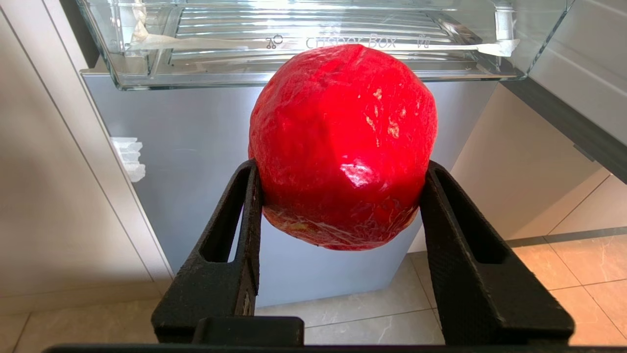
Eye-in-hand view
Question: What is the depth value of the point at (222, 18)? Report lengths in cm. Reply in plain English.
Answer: In camera coordinates, the point at (222, 18) has a depth of 44.3 cm.

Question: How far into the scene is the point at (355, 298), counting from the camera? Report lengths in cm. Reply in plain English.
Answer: The camera is separated from the point at (355, 298) by 100.9 cm.

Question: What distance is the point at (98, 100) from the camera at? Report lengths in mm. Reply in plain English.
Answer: The estimated depth of the point at (98, 100) from the camera is 408 mm.

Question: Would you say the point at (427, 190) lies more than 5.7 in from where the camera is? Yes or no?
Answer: no

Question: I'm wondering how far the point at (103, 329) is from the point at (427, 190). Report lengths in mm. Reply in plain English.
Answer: The point at (427, 190) and the point at (103, 329) sit about 1100 mm from each other.

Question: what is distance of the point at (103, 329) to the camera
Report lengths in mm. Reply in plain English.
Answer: From where the picture was taken, the point at (103, 329) is about 898 mm away.

